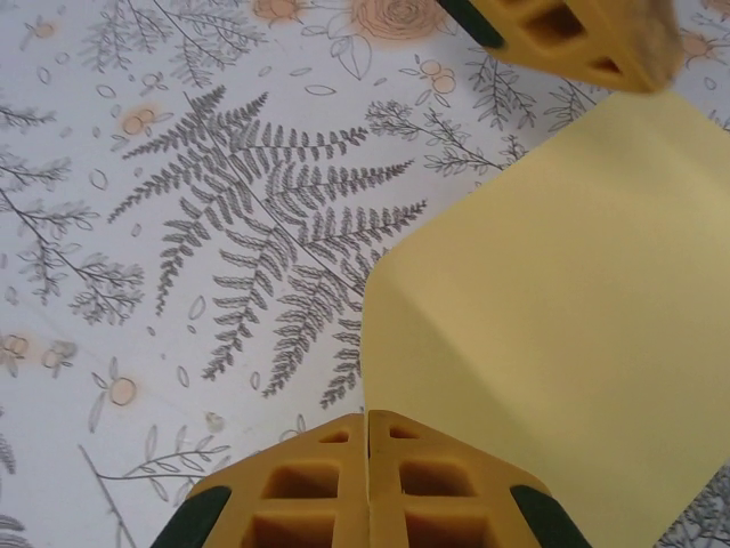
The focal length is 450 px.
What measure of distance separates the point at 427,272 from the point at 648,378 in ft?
0.229

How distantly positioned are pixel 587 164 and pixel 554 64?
0.064m

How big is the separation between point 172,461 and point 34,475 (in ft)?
0.135

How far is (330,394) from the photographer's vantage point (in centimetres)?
13.5

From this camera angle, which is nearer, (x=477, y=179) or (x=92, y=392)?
(x=92, y=392)

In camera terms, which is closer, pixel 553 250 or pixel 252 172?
pixel 553 250

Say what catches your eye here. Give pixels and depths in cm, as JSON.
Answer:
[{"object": "paper", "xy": [572, 285], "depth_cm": 13.6}]

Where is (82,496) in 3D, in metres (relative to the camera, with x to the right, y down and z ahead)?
(-0.081, 0.064, 0.128)

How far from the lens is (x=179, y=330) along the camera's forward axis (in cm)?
14.5

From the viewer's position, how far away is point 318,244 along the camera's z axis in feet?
0.507

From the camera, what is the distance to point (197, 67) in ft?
0.626

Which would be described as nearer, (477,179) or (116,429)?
(116,429)

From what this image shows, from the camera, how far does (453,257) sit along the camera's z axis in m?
0.146

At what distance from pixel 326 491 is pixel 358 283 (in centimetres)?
8.2

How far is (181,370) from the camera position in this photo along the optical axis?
0.460 feet

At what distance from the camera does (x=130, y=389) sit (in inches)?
5.47

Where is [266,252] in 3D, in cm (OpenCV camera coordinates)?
(-3.4, -0.7, 15.5)

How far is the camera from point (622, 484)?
0.118 m
